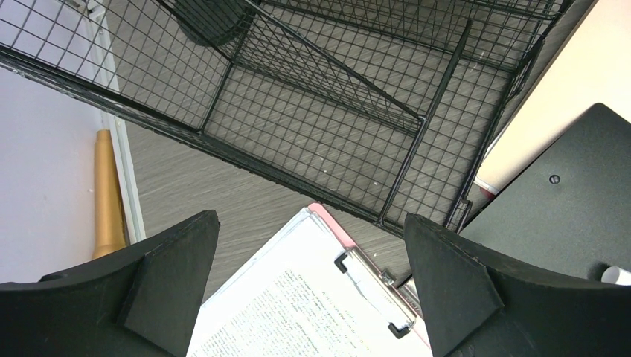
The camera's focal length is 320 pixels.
- Tell which is farther away: the point at x=309, y=33 or the point at x=449, y=120.
1: the point at x=449, y=120 2: the point at x=309, y=33
- 2
- How far is the point at x=388, y=247 from where the picture was taken?
1: 16.4 centimeters 2: 32.7 centimeters 3: 65.0 centimeters
- 2
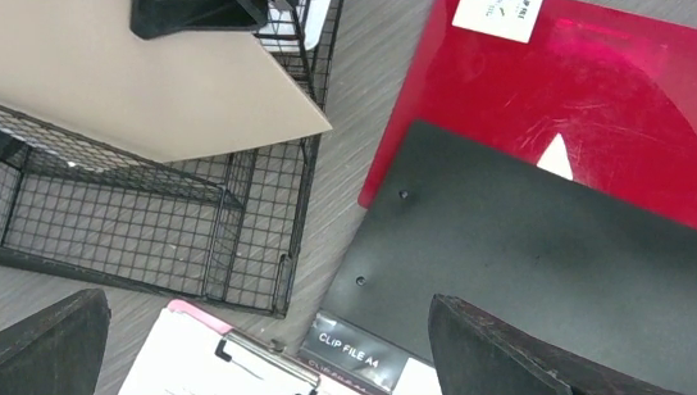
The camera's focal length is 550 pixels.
- Tell which is farther away: the point at x=340, y=286 or the point at x=86, y=340.
1: the point at x=340, y=286 2: the point at x=86, y=340
- 1
- How far is the point at x=249, y=364 from where the picture was taken?
1: 47.0 centimeters 2: 69.6 centimeters 3: 31.8 centimeters
- 1
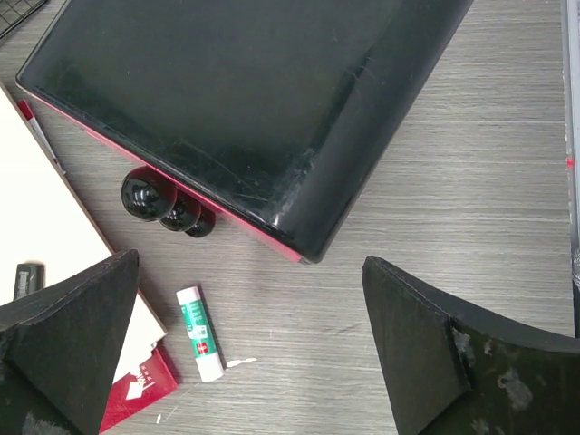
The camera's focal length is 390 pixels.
- Tell which is farther away: the point at x=8, y=49 or the point at x=333, y=155.
1: the point at x=333, y=155 2: the point at x=8, y=49
- 2
- How far is the point at x=24, y=265 from where the picture was taken?
1: 18.2 centimeters 2: 32.3 centimeters 3: 101.4 centimeters 4: 57.2 centimeters
- 2
